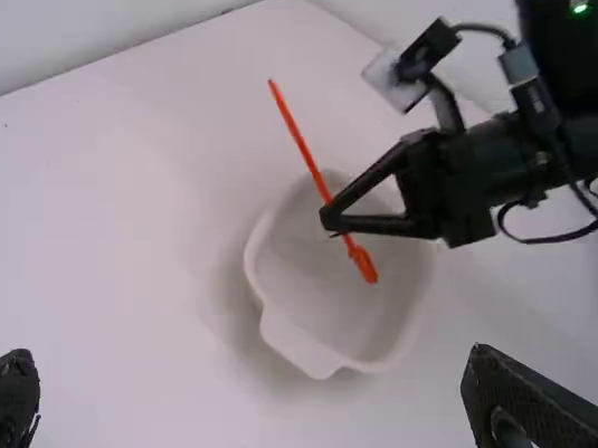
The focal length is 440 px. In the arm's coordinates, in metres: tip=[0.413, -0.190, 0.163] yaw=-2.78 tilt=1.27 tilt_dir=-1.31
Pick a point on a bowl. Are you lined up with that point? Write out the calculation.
Bowl: at (267, 326)
Where the gripper would land if lowered vertically: below the image
Gap right in the image ≈ 0.060 m
Gap up in the image ≈ 0.109 m
Image right, in the arm's axes = (cos(yaw), sin(yaw)) = (cos(-2.78), sin(-2.78)) = (-0.935, -0.354)
Image up, in the arm's axes = (-sin(yaw), cos(yaw)) = (0.354, -0.935)
Move = gap right × image right + gap up × image up = 0.060 × (-0.935, -0.354) + 0.109 × (0.354, -0.935) = (-0.018, -0.123) m
New position = tip + move = (0.413, -0.190) + (-0.018, -0.123) = (0.395, -0.313) m
Distance to move = √((-0.018)² + (-0.123)²) = 0.124 m
Lined up (within 0.02 m)? 0.124 ≥ 0.02, so no
